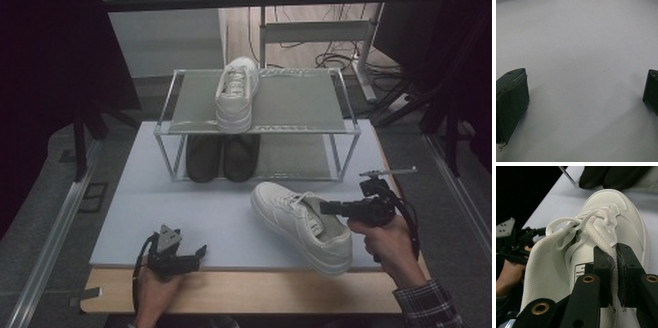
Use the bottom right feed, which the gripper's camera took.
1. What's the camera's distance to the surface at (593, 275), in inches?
The depth is 2.9 in.
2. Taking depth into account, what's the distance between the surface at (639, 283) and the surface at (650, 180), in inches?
It's about 12.2 in.
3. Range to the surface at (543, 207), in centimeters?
57.2 cm or so.
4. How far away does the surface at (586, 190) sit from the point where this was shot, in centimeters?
It's about 44.3 cm away.
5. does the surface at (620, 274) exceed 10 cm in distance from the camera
Nope.
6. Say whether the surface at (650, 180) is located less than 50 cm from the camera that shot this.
Yep.
